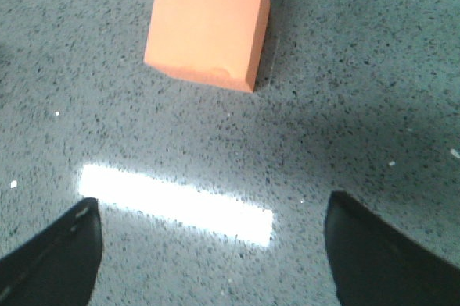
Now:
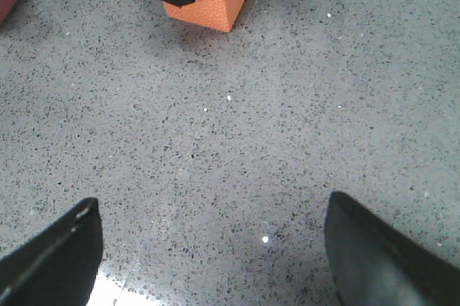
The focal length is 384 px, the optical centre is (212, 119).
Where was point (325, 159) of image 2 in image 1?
hidden
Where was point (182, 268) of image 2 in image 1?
out of view
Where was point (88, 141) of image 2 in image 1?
[124, 252]
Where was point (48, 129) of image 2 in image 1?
hidden
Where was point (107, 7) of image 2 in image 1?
[92, 71]
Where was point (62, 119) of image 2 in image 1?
hidden
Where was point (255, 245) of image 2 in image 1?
out of view
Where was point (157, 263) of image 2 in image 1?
out of view
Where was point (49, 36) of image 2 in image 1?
[36, 122]
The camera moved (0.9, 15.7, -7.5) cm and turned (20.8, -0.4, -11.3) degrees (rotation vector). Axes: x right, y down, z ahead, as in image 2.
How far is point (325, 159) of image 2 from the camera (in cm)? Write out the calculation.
Same point in image 1: hidden, so can't triangulate
Depth ~ 27.5 cm
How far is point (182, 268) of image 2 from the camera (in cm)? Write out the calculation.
Same point in image 1: out of view, so can't triangulate
Depth ~ 25.7 cm
